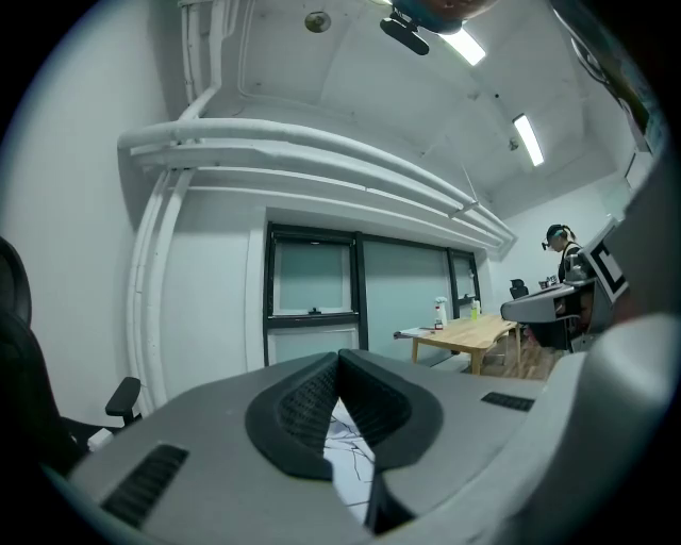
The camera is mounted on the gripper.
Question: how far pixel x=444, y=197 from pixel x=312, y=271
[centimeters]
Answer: 157.5cm

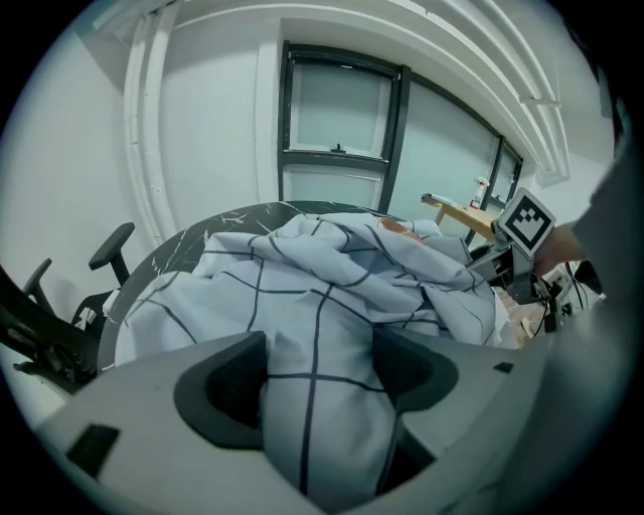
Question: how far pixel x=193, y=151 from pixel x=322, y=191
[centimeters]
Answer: 95.1cm

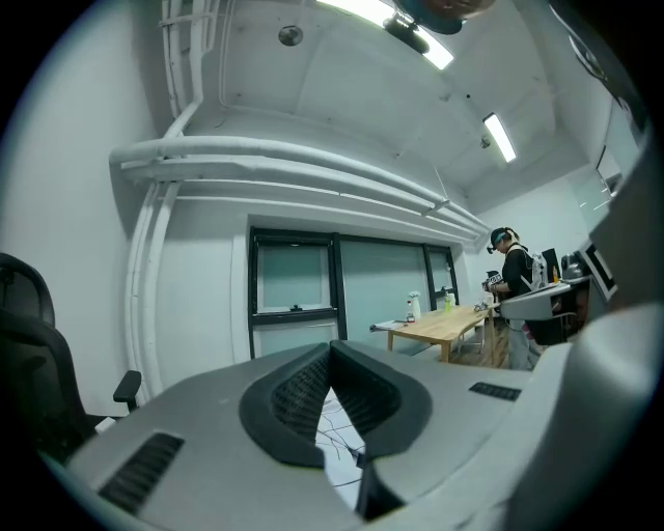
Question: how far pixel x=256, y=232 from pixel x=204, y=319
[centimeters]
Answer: 89.4cm

